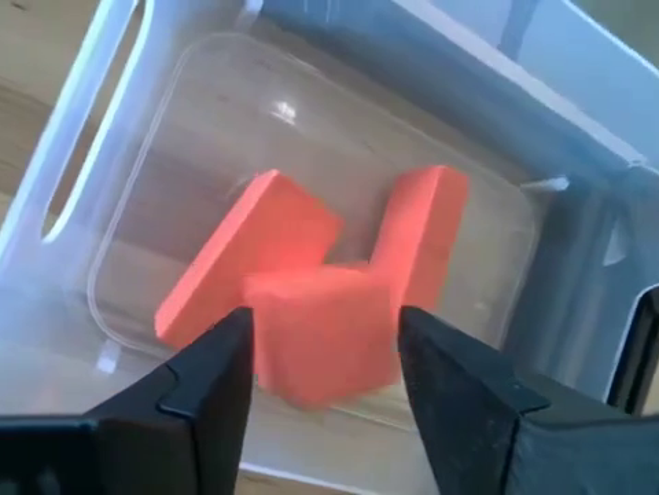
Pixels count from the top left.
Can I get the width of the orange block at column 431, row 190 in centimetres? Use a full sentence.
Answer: To grasp the orange block at column 431, row 190, the gripper must open about 2.8 centimetres.
